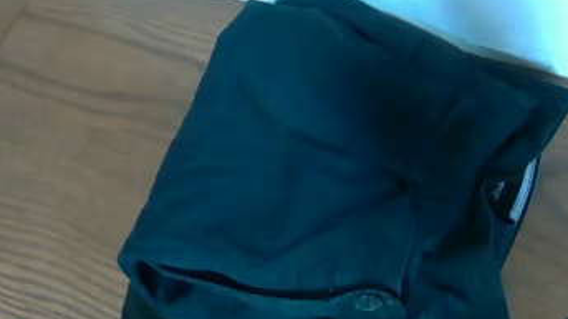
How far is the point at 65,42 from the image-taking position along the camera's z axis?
0.550 m

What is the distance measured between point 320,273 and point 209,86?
0.559ft

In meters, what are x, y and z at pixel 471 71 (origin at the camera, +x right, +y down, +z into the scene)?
(0.139, -0.065, 0.397)

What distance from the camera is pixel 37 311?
446 millimetres

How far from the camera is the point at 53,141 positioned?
50.7 cm

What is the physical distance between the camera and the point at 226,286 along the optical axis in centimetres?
34.5

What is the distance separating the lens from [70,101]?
0.522 meters

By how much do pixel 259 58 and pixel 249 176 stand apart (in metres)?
0.090

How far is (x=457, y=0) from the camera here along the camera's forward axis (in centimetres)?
41.4

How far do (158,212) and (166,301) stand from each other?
0.061 meters

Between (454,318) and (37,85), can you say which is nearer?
(454,318)

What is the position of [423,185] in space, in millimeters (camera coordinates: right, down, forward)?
(95, 18, 364)

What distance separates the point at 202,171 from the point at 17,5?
1.083ft

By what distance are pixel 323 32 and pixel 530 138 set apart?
164 mm

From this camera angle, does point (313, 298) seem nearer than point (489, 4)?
Yes

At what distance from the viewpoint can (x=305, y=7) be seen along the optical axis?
42.9 centimetres

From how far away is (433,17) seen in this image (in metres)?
0.442

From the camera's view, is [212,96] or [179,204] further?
[212,96]

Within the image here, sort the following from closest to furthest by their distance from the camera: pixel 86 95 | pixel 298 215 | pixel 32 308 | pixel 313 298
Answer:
1. pixel 313 298
2. pixel 298 215
3. pixel 32 308
4. pixel 86 95

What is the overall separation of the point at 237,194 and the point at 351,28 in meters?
0.154

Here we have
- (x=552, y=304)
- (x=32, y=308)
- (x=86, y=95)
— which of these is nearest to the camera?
(x=552, y=304)

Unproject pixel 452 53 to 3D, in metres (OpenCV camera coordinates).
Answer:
(0.130, -0.081, 0.409)

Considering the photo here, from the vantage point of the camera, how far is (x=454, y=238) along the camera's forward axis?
349 millimetres
